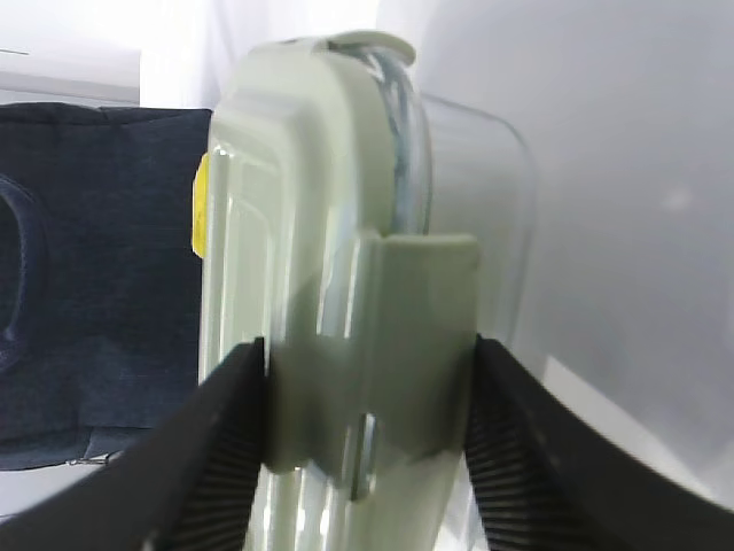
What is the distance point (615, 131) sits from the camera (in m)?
0.116

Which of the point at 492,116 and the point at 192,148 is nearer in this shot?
the point at 492,116

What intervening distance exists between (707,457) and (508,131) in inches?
3.25

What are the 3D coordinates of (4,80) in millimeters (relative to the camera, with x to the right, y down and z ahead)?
(-554, -263, 859)

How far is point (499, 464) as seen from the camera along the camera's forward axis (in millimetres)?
92

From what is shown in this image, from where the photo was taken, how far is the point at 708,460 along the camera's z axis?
10.0 cm

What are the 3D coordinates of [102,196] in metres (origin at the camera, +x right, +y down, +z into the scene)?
(-0.168, -0.037, 0.358)

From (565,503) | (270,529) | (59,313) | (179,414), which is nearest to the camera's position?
(565,503)

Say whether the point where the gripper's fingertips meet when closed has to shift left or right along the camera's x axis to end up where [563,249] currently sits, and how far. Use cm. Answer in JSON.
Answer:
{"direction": "right", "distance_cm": 4.5}

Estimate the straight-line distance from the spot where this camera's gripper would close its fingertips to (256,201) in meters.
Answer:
0.045

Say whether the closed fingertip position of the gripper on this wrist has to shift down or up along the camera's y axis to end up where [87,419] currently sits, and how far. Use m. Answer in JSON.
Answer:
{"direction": "down", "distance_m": 0.075}

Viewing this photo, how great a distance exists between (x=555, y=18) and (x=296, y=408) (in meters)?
0.102

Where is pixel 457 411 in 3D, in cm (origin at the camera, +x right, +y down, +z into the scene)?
(1.6, 2.9, 10.3)

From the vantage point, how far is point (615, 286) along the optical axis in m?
0.116

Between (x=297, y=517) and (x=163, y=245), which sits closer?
(x=297, y=517)

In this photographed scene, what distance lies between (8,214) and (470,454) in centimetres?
31.9

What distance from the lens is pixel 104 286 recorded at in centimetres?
34.3

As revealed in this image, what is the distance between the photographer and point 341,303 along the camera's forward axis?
90 millimetres

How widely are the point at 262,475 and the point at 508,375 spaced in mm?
53

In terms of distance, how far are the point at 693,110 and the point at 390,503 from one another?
8.8cm

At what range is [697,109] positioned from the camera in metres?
0.101

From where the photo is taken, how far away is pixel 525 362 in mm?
139

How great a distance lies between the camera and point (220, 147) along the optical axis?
0.484 feet

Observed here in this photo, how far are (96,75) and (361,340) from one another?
959 mm

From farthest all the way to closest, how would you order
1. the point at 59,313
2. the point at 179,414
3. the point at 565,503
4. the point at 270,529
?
the point at 59,313 > the point at 270,529 > the point at 179,414 > the point at 565,503

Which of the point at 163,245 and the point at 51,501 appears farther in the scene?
the point at 163,245

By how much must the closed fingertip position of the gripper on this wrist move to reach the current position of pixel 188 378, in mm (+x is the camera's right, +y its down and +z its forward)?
(-119, 57, 255)
